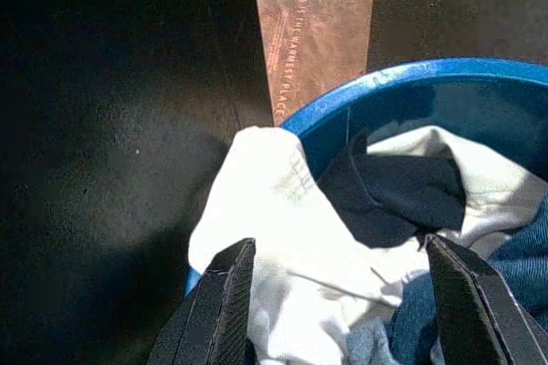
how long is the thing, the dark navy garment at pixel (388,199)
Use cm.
9.6
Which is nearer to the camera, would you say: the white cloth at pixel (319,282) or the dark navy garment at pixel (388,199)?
white cloth
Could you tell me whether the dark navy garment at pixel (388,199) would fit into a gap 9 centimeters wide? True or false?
true
